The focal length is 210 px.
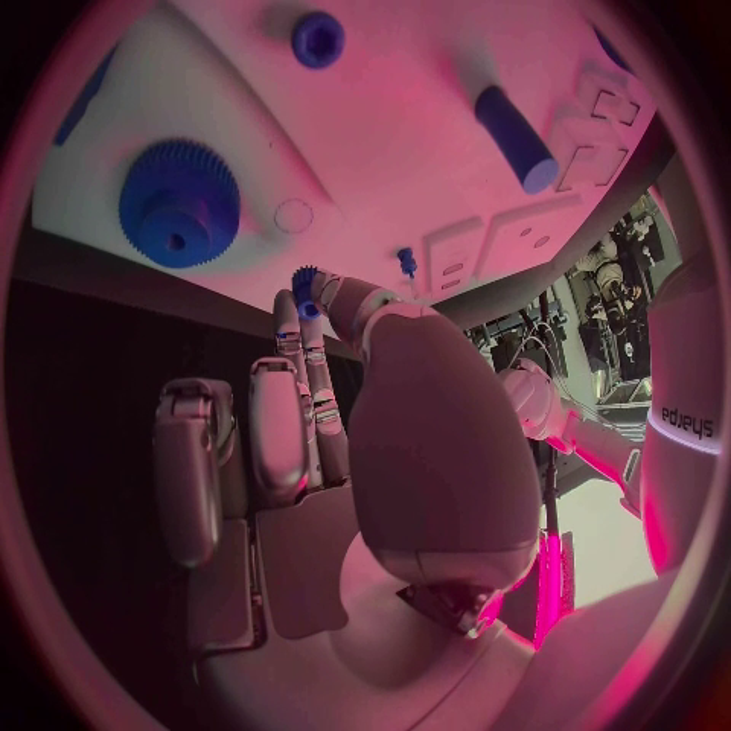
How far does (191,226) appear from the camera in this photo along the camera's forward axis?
6.3 centimetres

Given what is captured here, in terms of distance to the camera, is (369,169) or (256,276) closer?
(369,169)

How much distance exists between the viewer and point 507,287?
318mm

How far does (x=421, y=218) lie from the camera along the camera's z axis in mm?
135

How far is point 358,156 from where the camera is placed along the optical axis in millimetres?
75

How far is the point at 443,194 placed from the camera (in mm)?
114

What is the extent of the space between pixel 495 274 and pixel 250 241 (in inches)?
11.75

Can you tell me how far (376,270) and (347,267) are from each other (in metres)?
0.033

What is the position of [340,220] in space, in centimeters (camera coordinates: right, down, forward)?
(-1.4, -7.7, 12.1)

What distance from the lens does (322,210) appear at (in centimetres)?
11.0

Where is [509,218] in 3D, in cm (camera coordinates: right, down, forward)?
(13.3, -10.6, 13.8)

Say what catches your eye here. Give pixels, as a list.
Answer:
- larger gear (181, 203)
- small blue gear (306, 285)

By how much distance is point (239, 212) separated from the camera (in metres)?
0.082

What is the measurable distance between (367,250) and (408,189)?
5.9 centimetres

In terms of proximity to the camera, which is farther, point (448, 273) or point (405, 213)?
point (448, 273)

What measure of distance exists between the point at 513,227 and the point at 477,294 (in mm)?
185

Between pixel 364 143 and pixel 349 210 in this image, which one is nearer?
pixel 364 143

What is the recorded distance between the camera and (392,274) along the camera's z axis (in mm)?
203
